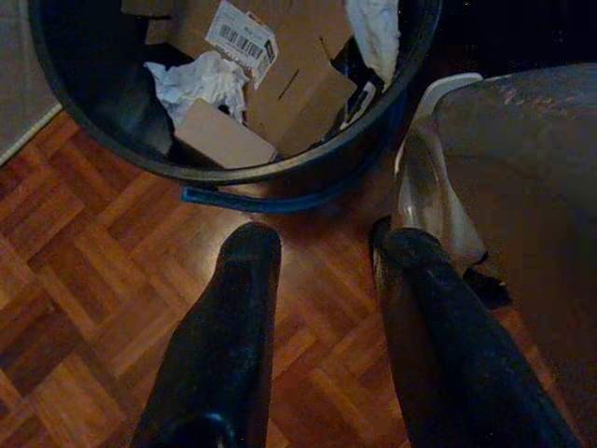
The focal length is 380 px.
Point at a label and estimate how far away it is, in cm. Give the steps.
Pixel: (241, 35)
Edges: (227, 55), (258, 23)
Span in pixels = √((258 − 227)² + (55 − 23)²) = 45 px
True span ≈ 4.6 cm
Distance from the camera = focal length × true span / span in pixels = 380 × 4.6 / 45 = 38.8 cm
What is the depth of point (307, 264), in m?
0.493
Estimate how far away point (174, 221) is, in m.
0.516
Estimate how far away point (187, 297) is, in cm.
50.8
